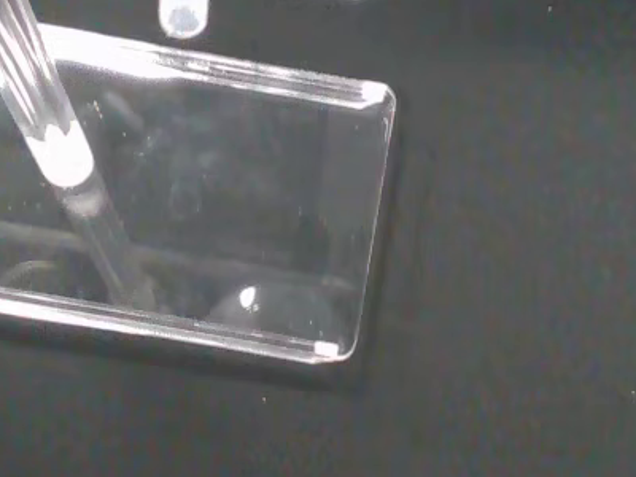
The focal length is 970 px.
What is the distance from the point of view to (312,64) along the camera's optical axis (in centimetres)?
33.5

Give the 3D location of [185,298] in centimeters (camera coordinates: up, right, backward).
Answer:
(-1.8, -4.1, -30.0)

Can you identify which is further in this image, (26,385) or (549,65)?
(549,65)

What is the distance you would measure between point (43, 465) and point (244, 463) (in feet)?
0.188

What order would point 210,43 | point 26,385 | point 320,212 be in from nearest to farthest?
1. point 26,385
2. point 320,212
3. point 210,43

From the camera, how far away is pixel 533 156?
32.3cm

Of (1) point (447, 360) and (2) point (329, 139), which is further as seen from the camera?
(2) point (329, 139)

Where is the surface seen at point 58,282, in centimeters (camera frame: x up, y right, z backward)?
(-1.4, -8.0, -30.1)

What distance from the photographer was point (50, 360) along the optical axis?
11.57 inches

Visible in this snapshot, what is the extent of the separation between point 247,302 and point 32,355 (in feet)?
0.216

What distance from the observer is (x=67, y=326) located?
0.298 meters

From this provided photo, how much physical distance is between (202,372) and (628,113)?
0.167 metres

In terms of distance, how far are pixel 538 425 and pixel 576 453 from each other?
0.014 m

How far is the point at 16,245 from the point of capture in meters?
0.306

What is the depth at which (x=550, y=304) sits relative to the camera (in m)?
0.304

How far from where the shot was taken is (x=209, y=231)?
308mm

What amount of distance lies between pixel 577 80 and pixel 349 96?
80 millimetres

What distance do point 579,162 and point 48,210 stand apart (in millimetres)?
173

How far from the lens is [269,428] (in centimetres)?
28.7

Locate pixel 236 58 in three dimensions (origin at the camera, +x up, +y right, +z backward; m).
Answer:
(0.062, -0.028, -0.334)

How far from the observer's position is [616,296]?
1.003ft

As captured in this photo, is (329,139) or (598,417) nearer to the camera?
(598,417)

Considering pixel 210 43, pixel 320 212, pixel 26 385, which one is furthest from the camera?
pixel 210 43
